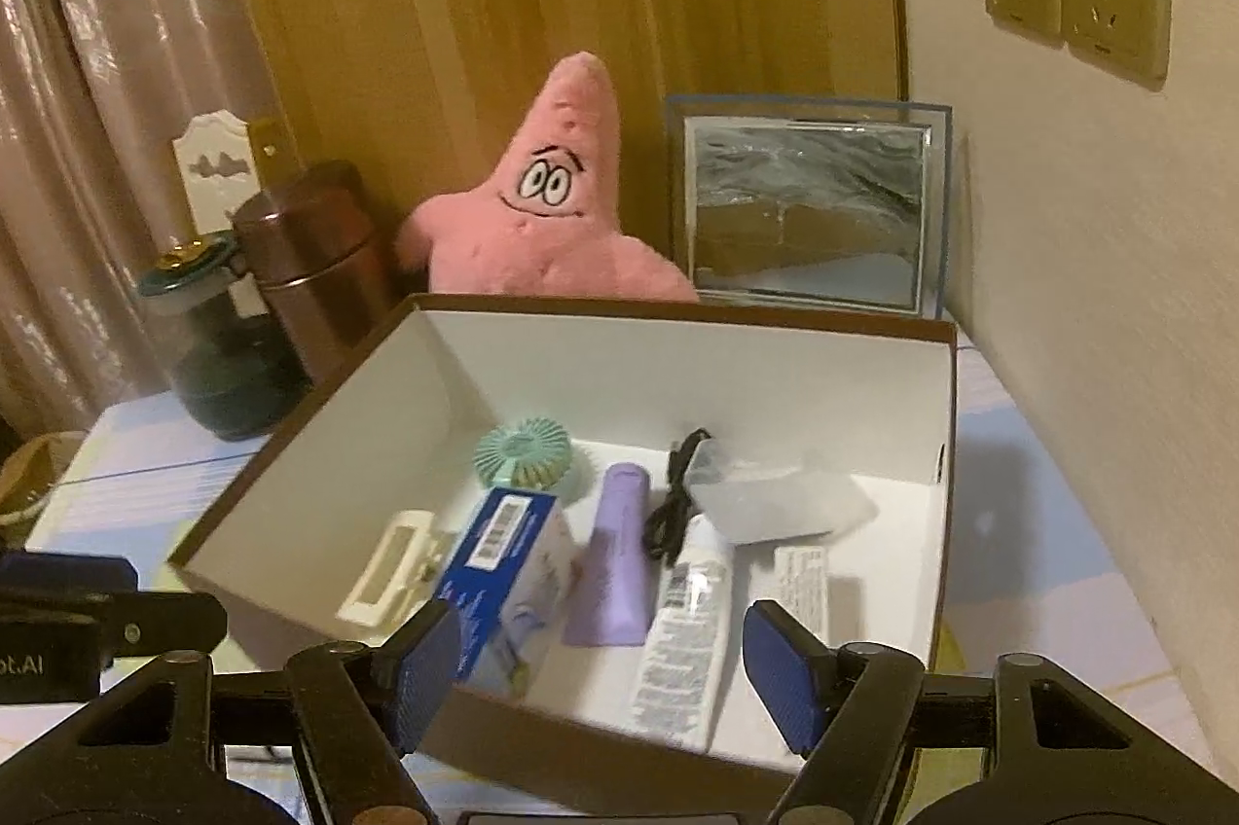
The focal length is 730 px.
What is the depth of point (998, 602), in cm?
33.9
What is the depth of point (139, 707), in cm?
7.2
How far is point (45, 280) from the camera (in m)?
1.41
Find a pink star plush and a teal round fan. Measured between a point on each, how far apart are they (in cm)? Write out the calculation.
Pink star plush: at (541, 226), depth: about 47.7 cm
Teal round fan: at (530, 454), depth: about 44.7 cm
Gap across the image: about 15.4 cm
Depth gap = 47.7 - 44.7 = 3.0 cm
Straight-line distance = sqrt(gap across the image^2 + depth gap^2) = sqrt(15.4^2 + 3.0^2) = 15.7 cm
